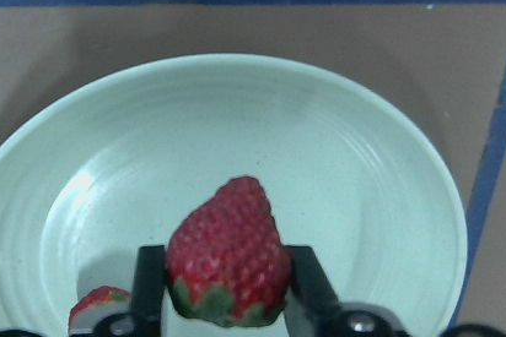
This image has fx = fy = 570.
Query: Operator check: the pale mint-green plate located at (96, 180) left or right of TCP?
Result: Left.
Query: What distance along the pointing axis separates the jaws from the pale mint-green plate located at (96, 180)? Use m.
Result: ~0.053 metres.
